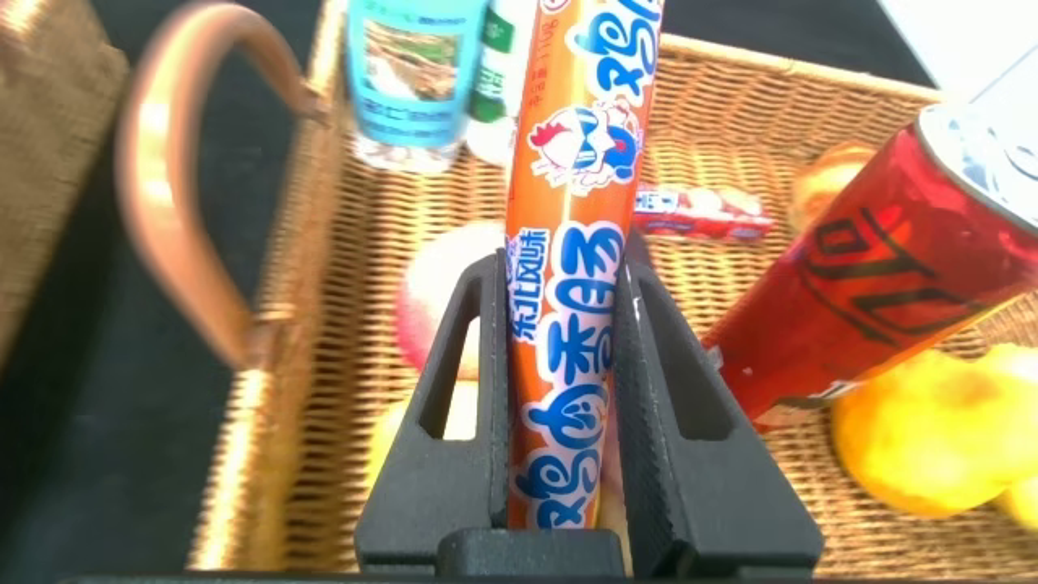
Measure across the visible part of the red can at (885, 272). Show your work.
Real span: about 5.7 cm
Opposite edges: (840, 194), (928, 346)
Apparent span = sqrt((928 - 840)^2 + (346 - 194)^2) = 176 px
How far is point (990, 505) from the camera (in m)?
0.266
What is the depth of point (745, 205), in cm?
30.5
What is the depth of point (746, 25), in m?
0.463
